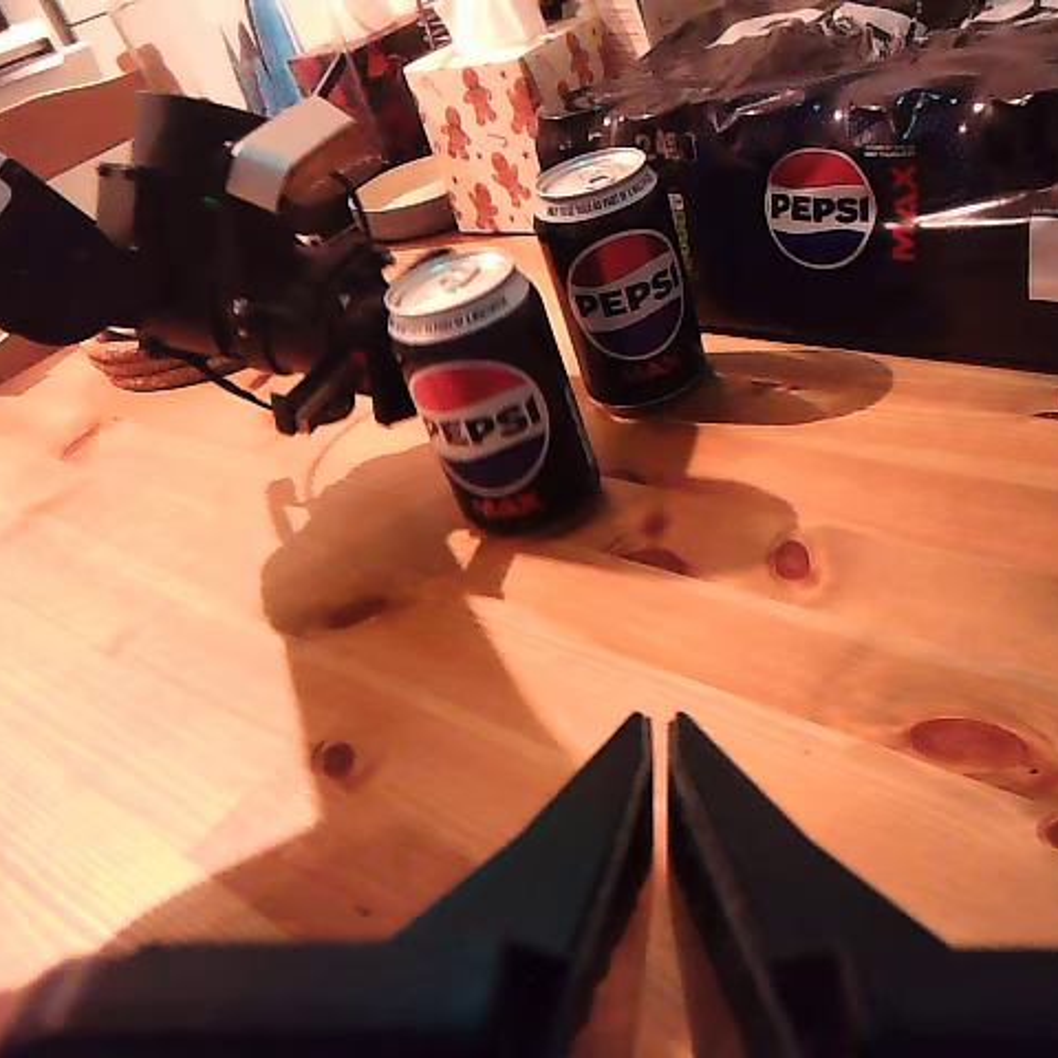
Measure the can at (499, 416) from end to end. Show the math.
True size ≈ 12.4 cm
Edges: (443, 251), (539, 531)
Apparent size = √((539 - 443)² + (531 - 251)²) = 296 px
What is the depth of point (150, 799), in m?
0.375
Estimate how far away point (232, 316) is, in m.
0.434
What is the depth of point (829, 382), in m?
0.488
